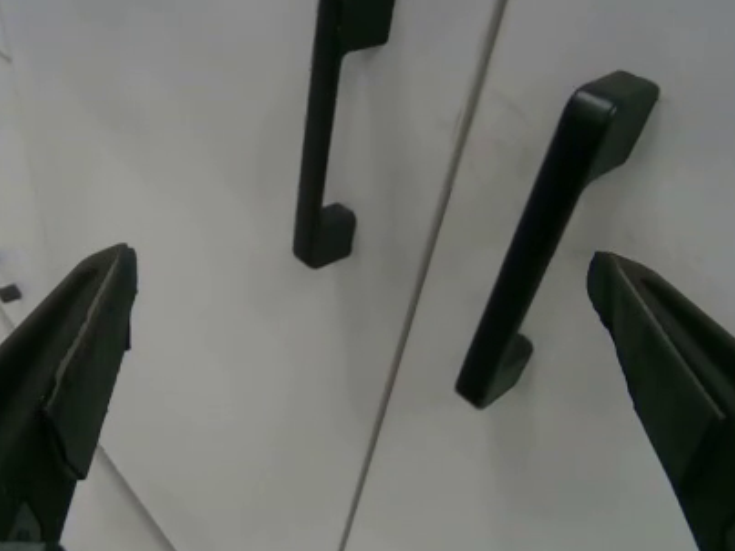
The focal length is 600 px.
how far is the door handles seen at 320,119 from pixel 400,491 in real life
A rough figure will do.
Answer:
approx 7 in
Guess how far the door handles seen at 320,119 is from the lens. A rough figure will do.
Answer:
About 7 in from the camera.
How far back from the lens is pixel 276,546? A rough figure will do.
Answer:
15 in.
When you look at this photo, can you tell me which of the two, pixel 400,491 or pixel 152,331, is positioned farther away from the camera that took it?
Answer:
The farther one is pixel 152,331.
